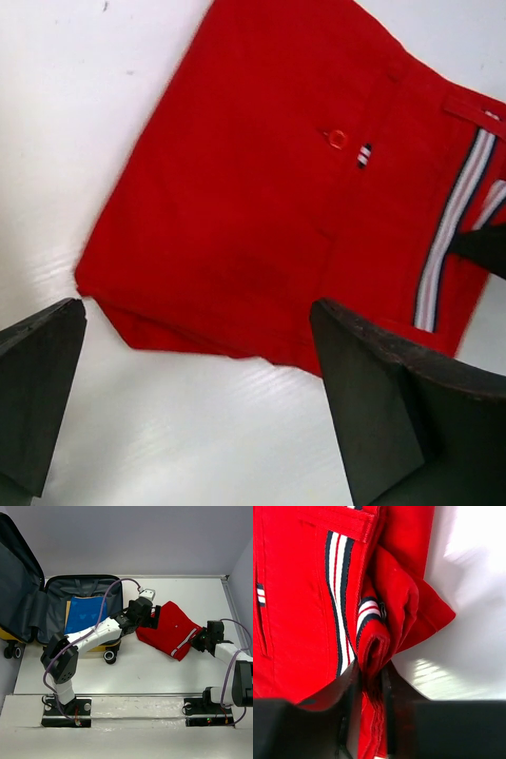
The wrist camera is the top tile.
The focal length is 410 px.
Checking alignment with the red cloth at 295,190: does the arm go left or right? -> right
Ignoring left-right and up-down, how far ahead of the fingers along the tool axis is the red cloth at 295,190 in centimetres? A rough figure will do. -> 14 cm
